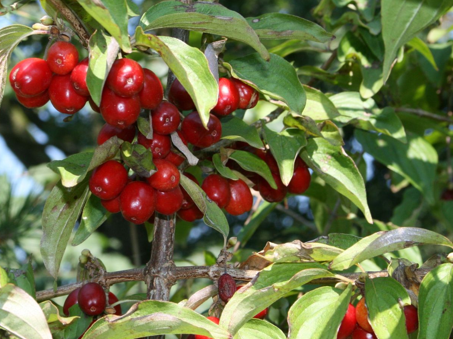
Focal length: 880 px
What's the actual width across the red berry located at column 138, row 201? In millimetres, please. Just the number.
13
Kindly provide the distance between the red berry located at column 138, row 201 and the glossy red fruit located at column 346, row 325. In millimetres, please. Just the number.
87
